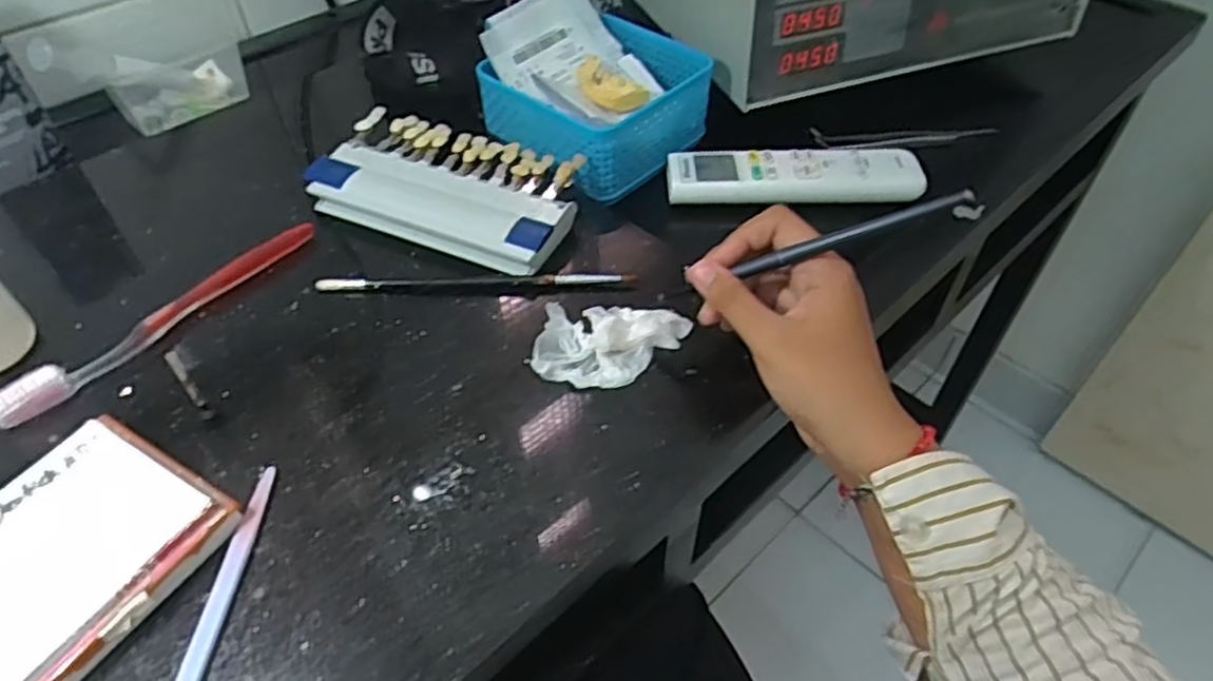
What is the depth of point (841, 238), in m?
0.345
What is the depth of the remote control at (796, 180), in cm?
52.9
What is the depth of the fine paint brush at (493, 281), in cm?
44.3
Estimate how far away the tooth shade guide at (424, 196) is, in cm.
49.1
